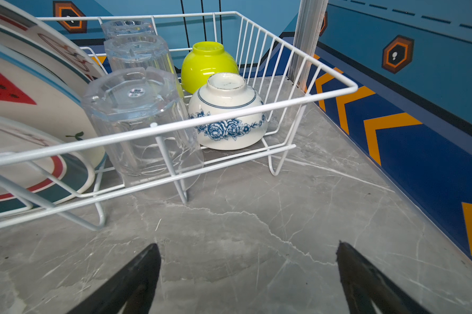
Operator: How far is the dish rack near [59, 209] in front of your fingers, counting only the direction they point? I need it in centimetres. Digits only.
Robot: 3.6
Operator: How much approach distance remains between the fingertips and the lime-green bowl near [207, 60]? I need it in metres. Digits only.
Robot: 0.263
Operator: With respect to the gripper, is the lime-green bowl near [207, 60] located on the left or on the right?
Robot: left
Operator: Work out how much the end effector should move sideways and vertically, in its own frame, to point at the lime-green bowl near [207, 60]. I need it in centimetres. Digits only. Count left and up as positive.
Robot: 6.3, 7.9
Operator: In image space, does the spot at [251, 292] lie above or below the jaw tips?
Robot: below
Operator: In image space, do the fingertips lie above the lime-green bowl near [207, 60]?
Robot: no
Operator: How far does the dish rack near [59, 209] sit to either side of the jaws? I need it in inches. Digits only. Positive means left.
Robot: 5.3
